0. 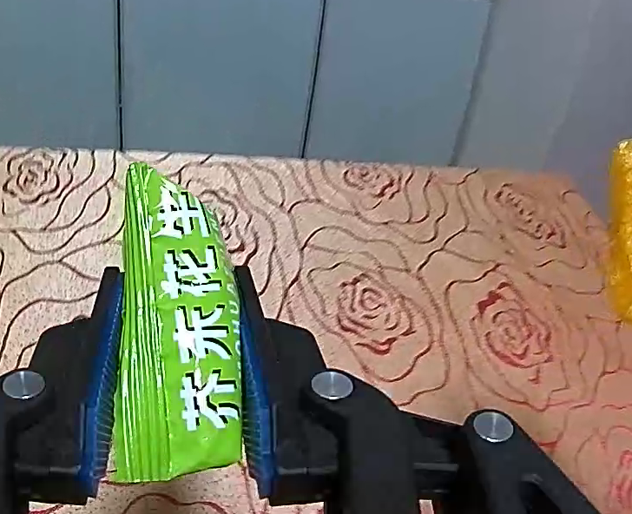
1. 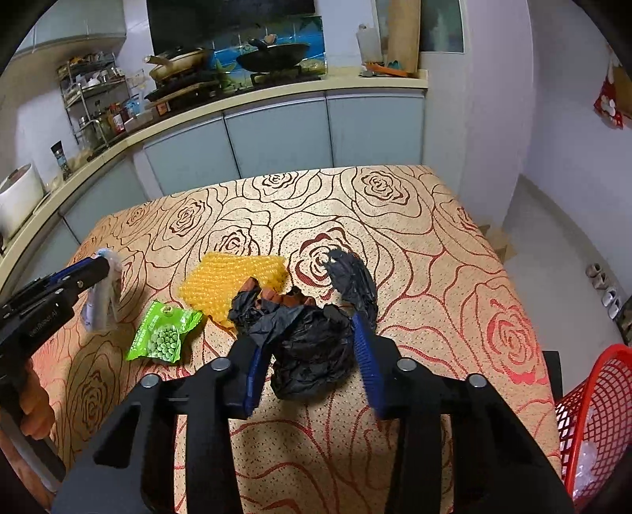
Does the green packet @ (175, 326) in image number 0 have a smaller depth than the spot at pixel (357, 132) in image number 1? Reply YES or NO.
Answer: YES.
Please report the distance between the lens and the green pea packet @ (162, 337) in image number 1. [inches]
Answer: 5.8 inches.
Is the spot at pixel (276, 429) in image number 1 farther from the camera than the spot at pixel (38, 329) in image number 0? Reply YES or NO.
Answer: NO.
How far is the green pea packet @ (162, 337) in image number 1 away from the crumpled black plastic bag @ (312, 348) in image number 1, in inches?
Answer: 4.7 inches.
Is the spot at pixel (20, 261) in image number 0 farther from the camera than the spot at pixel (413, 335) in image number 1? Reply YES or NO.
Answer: YES.
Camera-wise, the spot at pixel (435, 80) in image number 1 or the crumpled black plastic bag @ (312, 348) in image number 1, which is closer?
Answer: The crumpled black plastic bag @ (312, 348) in image number 1.
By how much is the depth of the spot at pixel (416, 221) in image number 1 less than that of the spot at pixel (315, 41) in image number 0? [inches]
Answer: 27.1 inches.
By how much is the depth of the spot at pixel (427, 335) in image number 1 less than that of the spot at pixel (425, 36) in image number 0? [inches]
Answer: 32.8 inches.
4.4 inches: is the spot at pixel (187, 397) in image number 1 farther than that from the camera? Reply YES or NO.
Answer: NO.
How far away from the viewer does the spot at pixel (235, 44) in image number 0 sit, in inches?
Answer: 34.5 inches.
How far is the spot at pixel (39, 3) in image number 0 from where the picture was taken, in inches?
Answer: 28.2 inches.
